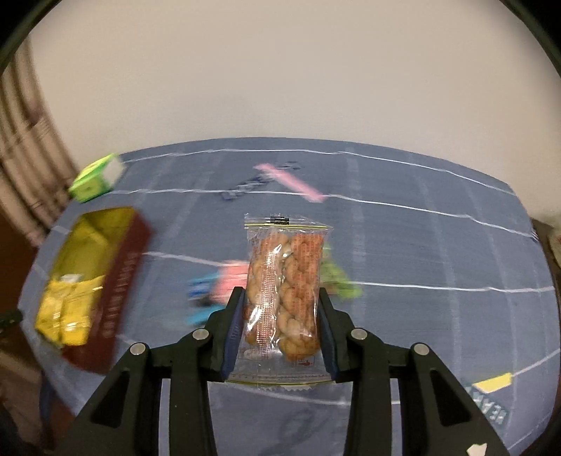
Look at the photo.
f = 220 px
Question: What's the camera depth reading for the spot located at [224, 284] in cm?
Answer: About 20.6 cm.

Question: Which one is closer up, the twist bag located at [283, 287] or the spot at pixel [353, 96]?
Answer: The twist bag located at [283, 287].

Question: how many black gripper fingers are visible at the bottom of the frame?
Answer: Two

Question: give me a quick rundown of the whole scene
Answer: The gripper is holding up a clear bag of brown, rounded pieces over a table with a dark blue-grey cloth. Behind it are some blurry colourful items, with an open box holding yellow contents on the left and a green and white item near the far left edge of the table. A plain pale wall is in the background.

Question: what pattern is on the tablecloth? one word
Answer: Checked

